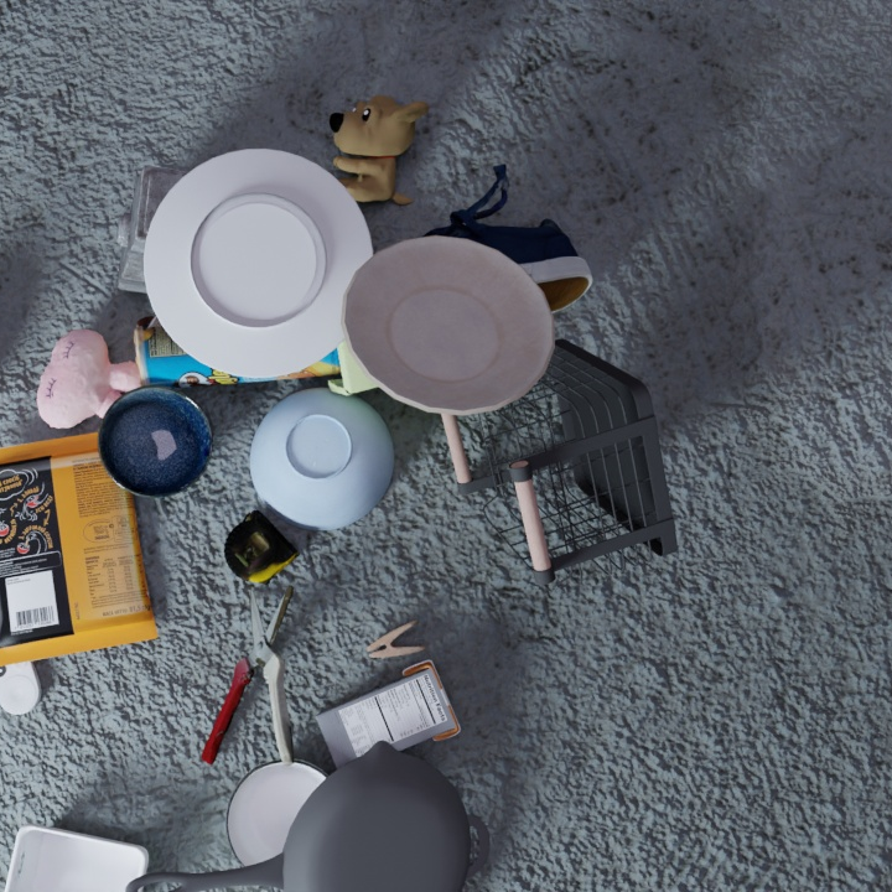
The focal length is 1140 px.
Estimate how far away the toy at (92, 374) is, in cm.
118.2
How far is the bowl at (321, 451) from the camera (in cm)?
114.2
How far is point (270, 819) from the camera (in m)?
1.055
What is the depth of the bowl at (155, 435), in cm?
115.5
